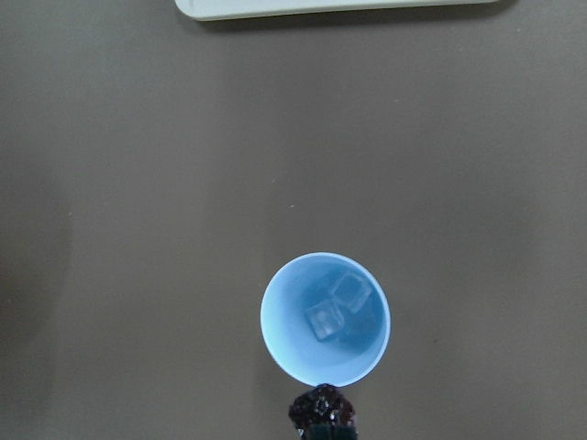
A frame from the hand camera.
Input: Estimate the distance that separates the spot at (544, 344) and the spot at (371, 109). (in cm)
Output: The distance is about 20.9 cm.
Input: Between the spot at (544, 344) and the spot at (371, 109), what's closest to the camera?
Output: That's the spot at (544, 344).
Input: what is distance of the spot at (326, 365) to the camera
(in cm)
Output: I'd say 27.4 cm.
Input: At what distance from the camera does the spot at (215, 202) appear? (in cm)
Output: Estimated at 36.7 cm.
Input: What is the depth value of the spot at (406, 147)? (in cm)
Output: The camera is 32.6 cm from the spot at (406, 147).
